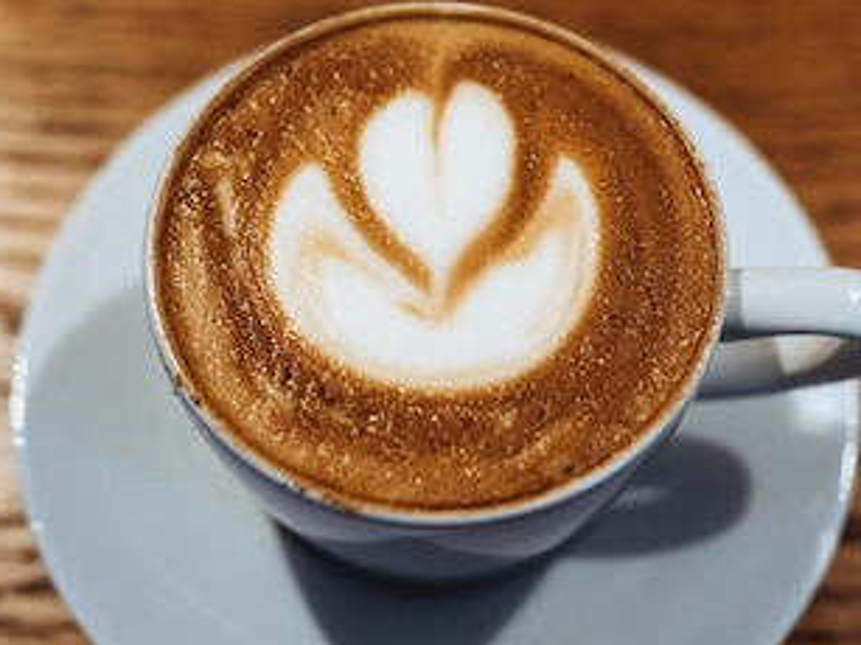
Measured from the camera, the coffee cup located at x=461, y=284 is thirty-six centimetres away.
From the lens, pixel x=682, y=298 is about thirty-six centimetres away.
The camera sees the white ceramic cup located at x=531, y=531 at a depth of thirty-four centimetres.
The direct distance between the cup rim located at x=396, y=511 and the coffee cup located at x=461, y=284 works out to five centimetres.
